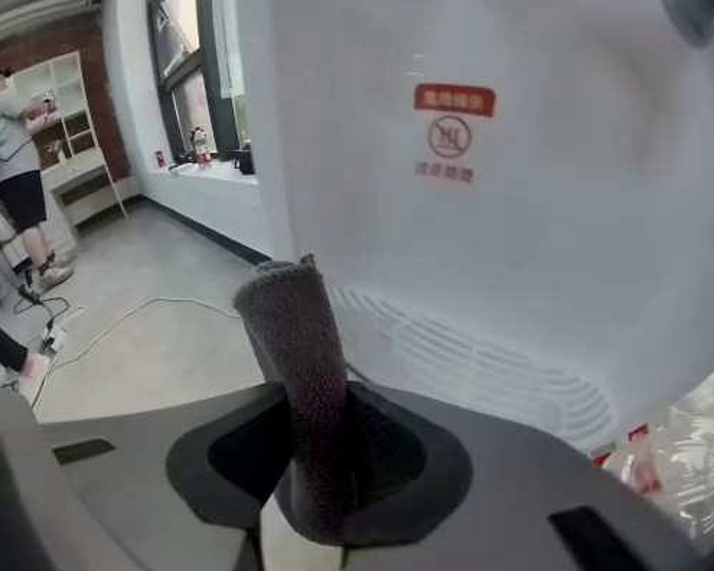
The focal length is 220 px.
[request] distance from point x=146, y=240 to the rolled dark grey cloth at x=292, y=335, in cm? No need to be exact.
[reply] 176 cm
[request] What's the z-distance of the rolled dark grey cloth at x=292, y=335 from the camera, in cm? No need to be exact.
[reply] 9 cm
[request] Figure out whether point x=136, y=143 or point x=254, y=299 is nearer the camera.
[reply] point x=254, y=299
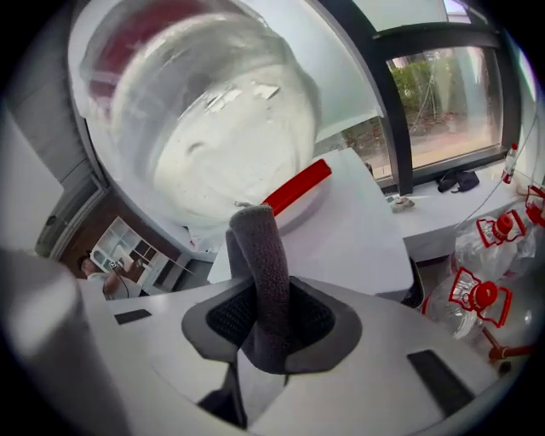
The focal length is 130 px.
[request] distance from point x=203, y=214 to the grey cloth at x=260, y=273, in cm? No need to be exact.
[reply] 11 cm
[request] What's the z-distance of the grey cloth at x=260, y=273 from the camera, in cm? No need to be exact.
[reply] 9 cm
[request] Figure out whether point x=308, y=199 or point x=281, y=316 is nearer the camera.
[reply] point x=281, y=316
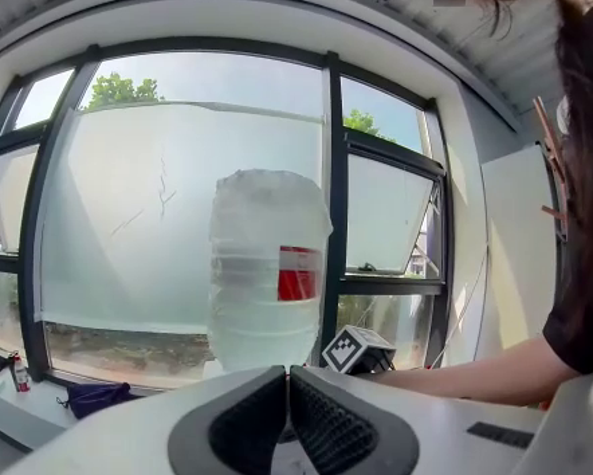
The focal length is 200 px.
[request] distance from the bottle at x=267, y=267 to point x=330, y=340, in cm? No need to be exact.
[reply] 77 cm
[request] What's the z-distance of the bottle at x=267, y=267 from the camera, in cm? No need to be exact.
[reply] 35 cm
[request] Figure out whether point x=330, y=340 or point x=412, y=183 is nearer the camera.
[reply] point x=330, y=340
